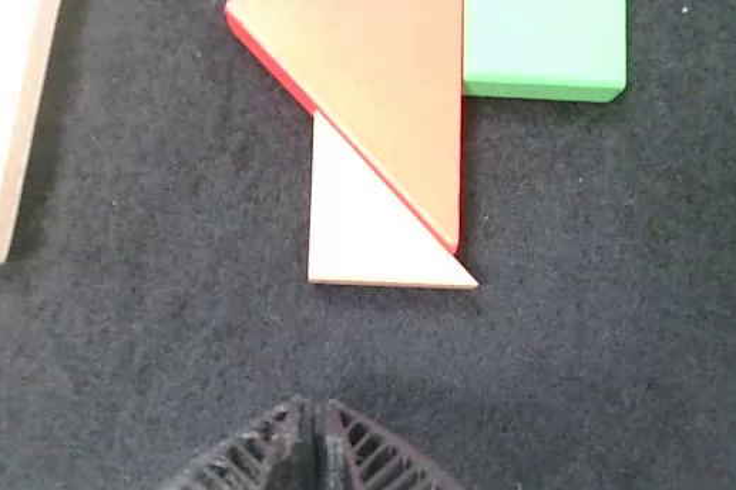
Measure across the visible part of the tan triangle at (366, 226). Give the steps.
Actual size ≈ 2.5 cm
Endpoints: (309, 279), (398, 197)
Size in pixels = sqrt((398 - 309)^2 + (279 - 197)^2) = 121 px
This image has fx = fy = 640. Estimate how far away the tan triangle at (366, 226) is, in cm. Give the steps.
Depth = focal length * actual size / size in pixels = 640 * 2.5 / 121 = 13.2 cm
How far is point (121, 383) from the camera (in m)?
0.13
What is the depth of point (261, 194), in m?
0.14
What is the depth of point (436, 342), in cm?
13.7
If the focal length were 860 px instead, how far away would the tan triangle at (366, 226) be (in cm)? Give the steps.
Depth = focal length * actual size / size in pixels = 860 * 2.5 / 121 = 17.8 cm
